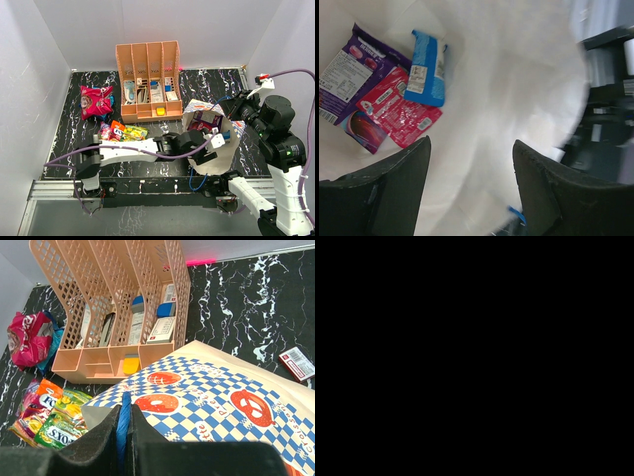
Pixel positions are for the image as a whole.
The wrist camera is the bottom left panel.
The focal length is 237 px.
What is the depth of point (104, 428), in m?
0.104
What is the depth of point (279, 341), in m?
0.511
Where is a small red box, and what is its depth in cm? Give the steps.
Position in the image: (299, 362)
Endpoints: (286, 350), (310, 377)
Size in pixels = sqrt((310 - 286)**2 + (377 - 350)**2) = 36 px
Real size ~ 6.9 cm
Distance from the camera = focal length * real size / size in pixels = 237 * 6.9 / 36 = 45.4 cm
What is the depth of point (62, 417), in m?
0.603
